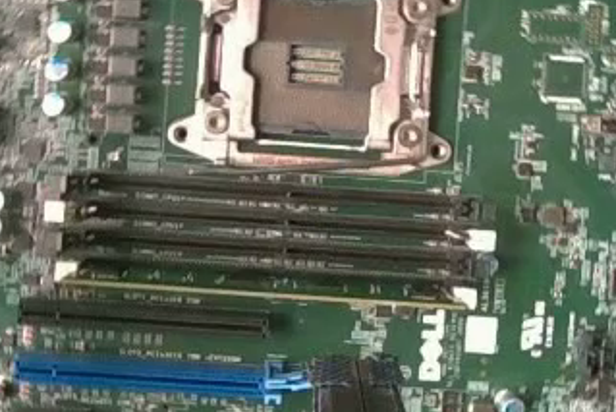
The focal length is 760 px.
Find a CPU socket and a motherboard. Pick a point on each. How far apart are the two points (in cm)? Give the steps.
CPU socket: at (317, 51), depth ≈ 27.9 cm
Motherboard: at (261, 115), depth ≈ 27.9 cm
Offset across the image ≈ 3.1 cm
Depth offset = 27.9 - 27.9 = 0.0 cm
Distance = sqrt(offset across the image^2 + depth offset^2) = sqrt(3.1^2 + 0.0^2) = 3.1 cm
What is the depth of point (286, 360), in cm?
28.2
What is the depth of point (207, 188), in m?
0.278
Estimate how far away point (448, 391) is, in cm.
28.4
